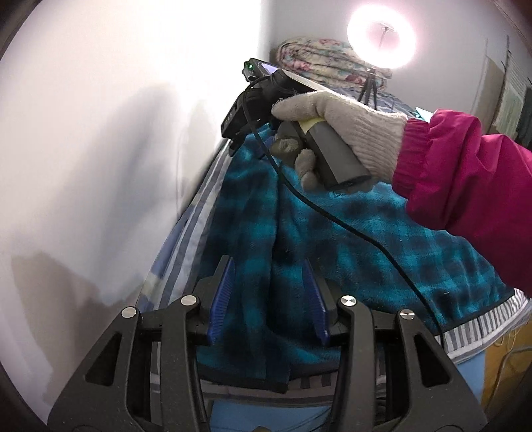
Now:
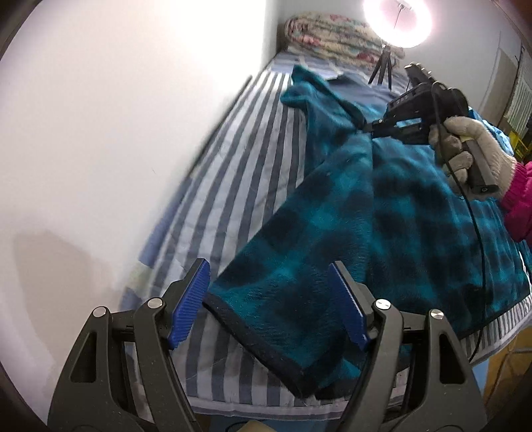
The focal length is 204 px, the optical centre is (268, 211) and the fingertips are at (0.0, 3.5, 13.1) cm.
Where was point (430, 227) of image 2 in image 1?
[400, 240]
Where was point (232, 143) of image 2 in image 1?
[226, 175]
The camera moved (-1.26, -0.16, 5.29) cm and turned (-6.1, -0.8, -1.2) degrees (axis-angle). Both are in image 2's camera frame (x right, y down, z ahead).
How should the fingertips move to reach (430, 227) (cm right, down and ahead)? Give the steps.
Same point in image 1: (400, 240)
Lens distortion: too large to triangulate
Depth by eye ≈ 20.0 cm
Right of the camera ≈ 20.9 cm
Down from the camera ≈ 2.1 cm
Offset = (right, down, depth) - fingertips = (20.9, 2.1, 20.0) - (0.0, 3.5, 13.1) = (20.9, -1.4, 6.9) cm
Is that point where the fingertips would close? no
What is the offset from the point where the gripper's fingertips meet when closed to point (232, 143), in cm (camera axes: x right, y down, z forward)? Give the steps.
Same point in image 1: (226, 175)
Lens distortion: small
Corrected for the turn = (226, 175) rotated by (6.1, 0.8, 1.2) degrees = (229, 151)
Parallax in y = 151 - 143 = 8 px, too small to triangulate
Depth by eye ≈ 31.8 cm
Right of the camera ≈ -5.9 cm
Down from the camera ≈ -11.2 cm
Offset = (right, down, depth) - fingertips = (-5.9, -11.2, 31.8) - (0.0, 3.5, 13.1) = (-5.9, -14.7, 18.7) cm
Is that point where the fingertips would close? no
